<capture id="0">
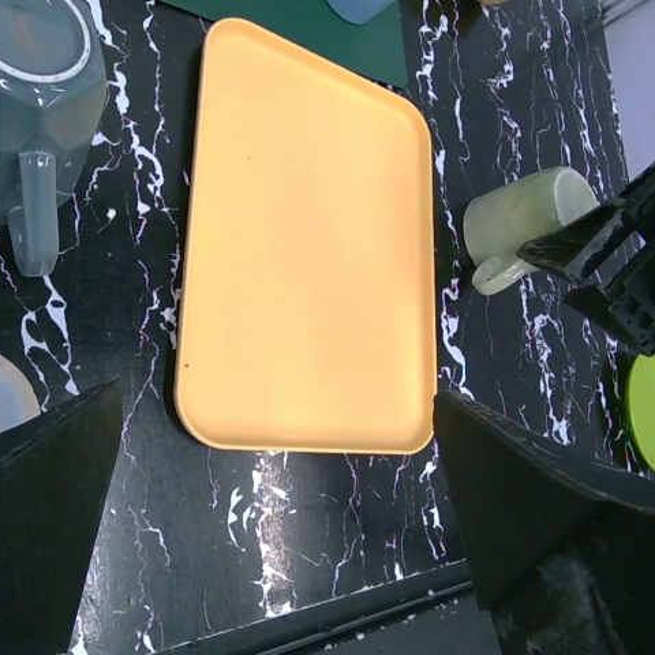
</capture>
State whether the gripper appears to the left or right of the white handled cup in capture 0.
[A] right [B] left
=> [B]
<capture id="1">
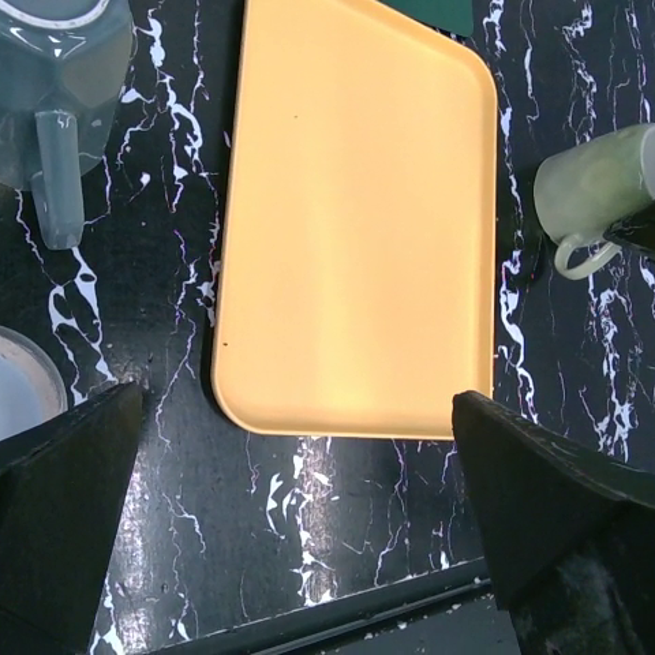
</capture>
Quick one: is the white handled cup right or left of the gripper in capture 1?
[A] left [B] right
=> [B]
